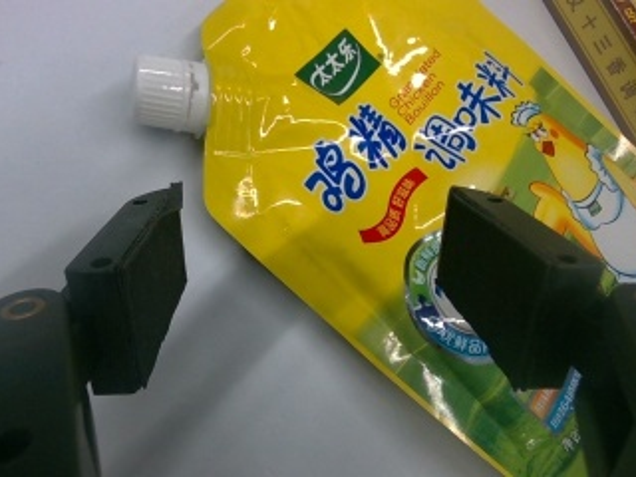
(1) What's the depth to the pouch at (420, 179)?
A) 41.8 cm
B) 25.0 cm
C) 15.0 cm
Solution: C) 15.0 cm
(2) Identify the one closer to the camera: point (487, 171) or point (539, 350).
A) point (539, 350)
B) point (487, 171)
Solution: A) point (539, 350)
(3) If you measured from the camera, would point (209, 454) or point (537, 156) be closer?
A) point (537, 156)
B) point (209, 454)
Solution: B) point (209, 454)
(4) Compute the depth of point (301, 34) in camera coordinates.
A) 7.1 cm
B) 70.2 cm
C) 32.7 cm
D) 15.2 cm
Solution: D) 15.2 cm
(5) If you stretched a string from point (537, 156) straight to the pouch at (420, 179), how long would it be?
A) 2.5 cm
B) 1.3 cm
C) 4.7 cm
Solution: C) 4.7 cm
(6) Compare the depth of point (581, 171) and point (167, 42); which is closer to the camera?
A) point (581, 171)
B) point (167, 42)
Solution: B) point (167, 42)
